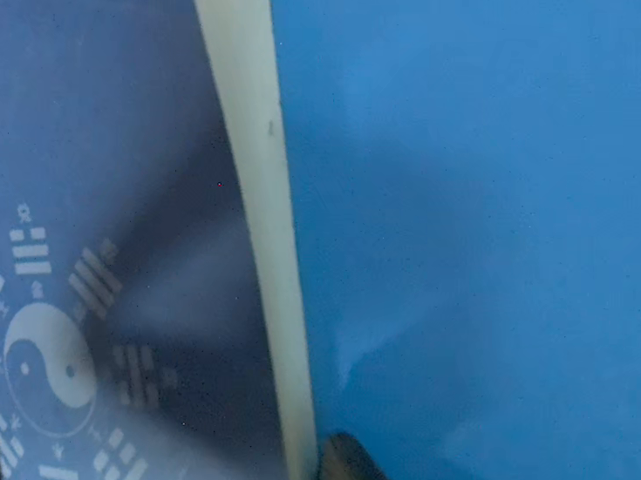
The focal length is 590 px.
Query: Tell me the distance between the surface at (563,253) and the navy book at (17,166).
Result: Estimated: 8.9 cm.
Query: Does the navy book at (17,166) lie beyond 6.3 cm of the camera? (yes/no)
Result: yes
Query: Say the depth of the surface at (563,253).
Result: The camera is 9.8 cm from the surface at (563,253).
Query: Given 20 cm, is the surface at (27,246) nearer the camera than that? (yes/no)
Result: yes
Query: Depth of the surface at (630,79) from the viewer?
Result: Estimated at 9.4 cm.
